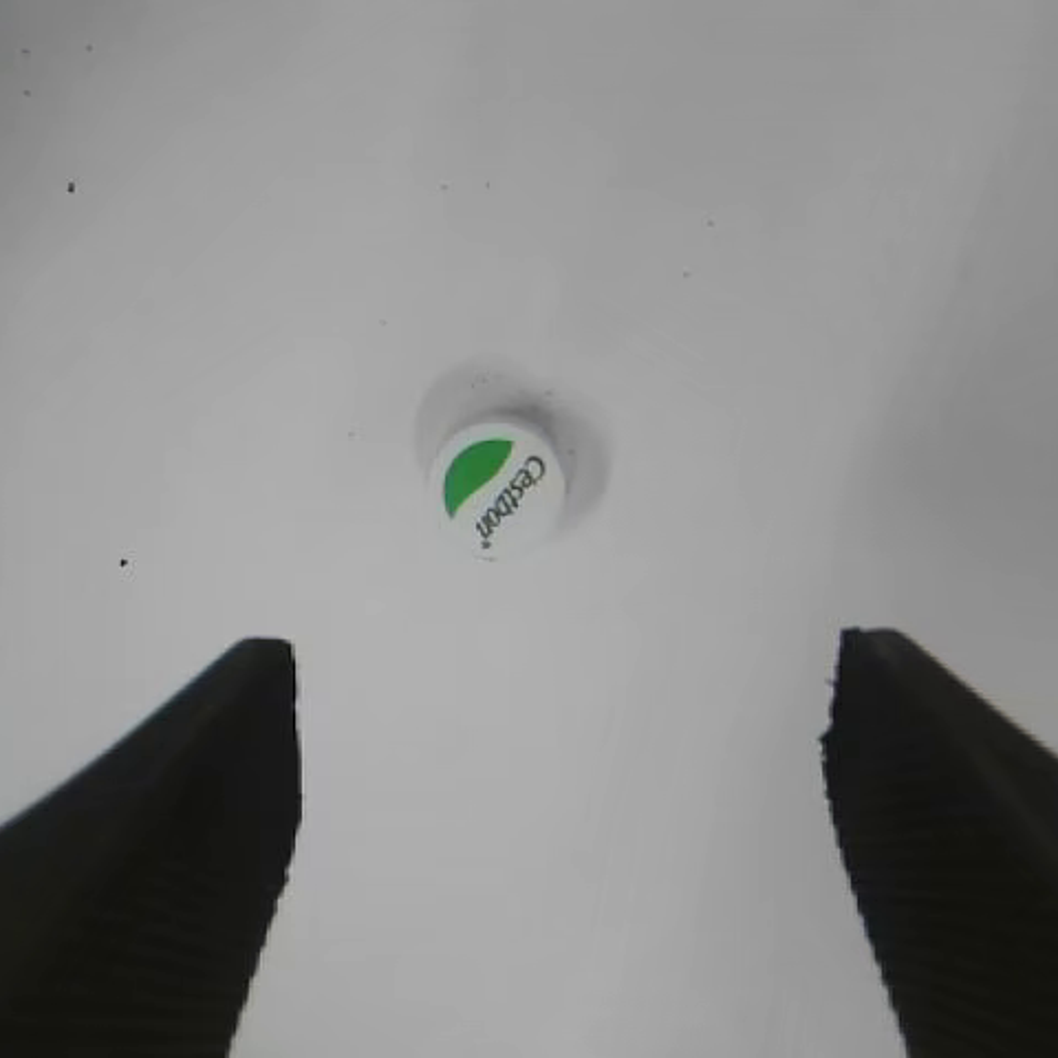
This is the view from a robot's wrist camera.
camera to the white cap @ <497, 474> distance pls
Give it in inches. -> 9.2
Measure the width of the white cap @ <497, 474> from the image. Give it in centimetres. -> 2.8
